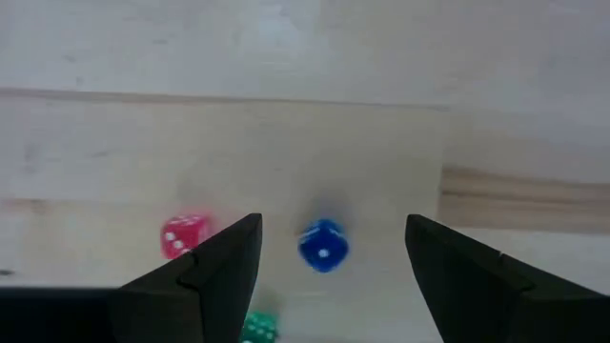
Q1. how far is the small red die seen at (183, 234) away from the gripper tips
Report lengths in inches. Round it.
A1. 2 inches

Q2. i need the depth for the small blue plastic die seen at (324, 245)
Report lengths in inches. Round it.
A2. 4 inches

